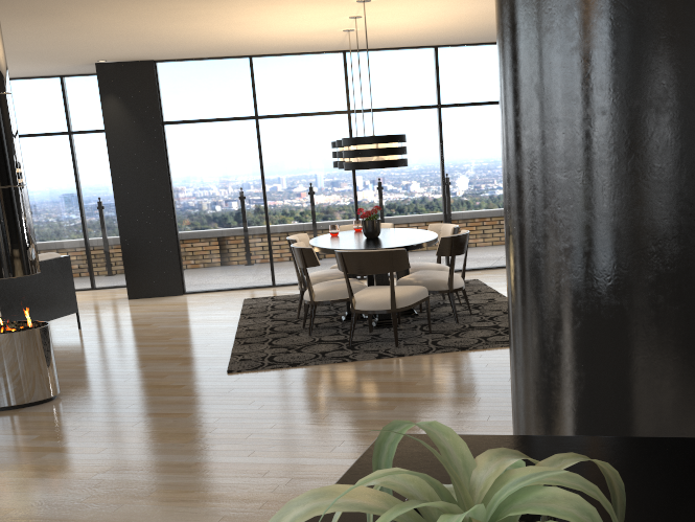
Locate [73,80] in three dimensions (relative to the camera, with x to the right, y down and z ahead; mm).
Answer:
(-3454, -2257, 12410)

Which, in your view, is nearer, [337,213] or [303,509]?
[303,509]

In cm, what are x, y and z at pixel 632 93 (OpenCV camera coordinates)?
(72, -42, 233)

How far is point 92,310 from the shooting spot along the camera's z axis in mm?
10829

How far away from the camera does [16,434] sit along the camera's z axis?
228 inches

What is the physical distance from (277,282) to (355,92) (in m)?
2.49

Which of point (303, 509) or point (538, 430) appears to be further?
point (538, 430)

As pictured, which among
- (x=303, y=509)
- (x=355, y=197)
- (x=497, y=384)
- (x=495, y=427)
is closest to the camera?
(x=303, y=509)

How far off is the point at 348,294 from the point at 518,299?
5.05 m

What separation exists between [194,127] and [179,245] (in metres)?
1.41

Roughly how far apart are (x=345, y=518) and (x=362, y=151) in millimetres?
6503

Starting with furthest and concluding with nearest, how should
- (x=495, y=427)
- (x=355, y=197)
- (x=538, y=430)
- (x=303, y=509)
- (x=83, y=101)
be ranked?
(x=83, y=101) → (x=355, y=197) → (x=495, y=427) → (x=538, y=430) → (x=303, y=509)

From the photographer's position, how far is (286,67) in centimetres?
1137

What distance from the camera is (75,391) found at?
6.82 meters

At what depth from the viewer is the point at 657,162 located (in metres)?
2.36

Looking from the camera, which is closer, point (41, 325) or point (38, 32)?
point (41, 325)

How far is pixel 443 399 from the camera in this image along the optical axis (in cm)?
579

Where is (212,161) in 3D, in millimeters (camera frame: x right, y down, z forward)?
(-1600, -1166, 11447)

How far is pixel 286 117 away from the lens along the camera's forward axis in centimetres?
1144

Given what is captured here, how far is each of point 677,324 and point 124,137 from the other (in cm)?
961

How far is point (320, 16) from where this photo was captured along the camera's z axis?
8484 millimetres

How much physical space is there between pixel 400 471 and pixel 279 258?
10831 mm

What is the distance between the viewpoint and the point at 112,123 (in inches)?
442
